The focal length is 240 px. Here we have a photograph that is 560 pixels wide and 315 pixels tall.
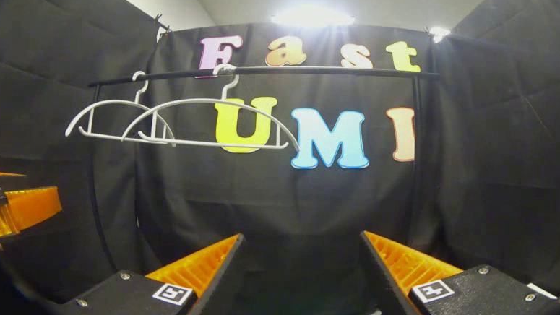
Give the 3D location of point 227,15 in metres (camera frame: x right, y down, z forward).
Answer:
(-0.768, -2.103, 2.495)

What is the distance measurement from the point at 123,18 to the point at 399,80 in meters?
1.625

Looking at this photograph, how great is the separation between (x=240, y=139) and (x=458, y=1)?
2.856 meters

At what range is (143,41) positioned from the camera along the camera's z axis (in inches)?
43.10

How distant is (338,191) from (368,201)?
5.53 inches

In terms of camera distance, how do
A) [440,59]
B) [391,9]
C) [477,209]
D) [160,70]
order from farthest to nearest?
[391,9] → [160,70] → [440,59] → [477,209]

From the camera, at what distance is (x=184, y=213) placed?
1.005m

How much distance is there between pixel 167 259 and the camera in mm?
997

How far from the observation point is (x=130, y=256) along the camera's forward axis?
929 millimetres

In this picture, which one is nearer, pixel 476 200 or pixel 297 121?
pixel 476 200

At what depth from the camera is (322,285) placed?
3.017 feet

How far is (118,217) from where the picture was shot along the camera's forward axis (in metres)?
0.922

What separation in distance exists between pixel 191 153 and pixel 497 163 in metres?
1.287

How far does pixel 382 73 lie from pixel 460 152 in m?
0.675

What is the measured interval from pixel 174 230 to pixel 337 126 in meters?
0.957

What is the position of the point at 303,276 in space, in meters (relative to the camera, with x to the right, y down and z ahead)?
(0.087, 0.607, 0.908)

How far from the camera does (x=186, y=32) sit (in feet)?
4.043

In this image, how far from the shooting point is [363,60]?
1.067m

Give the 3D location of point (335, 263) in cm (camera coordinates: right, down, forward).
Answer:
(23.0, 54.1, 91.1)

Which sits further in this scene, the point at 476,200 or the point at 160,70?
the point at 160,70

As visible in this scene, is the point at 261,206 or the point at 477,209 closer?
the point at 477,209

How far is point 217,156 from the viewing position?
1033 mm

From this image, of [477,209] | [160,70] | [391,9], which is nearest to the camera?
[477,209]
